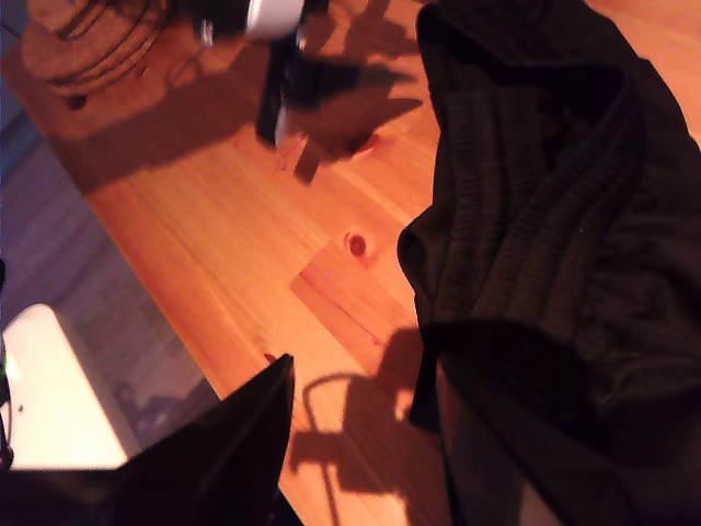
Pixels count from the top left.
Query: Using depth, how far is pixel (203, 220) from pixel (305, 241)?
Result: 4.1 inches
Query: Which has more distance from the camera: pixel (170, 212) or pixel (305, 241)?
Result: pixel (170, 212)
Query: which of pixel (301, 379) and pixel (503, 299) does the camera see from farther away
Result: pixel (301, 379)
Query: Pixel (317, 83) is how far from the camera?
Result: 11.5 inches
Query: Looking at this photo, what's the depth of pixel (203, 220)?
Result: 16.7 inches
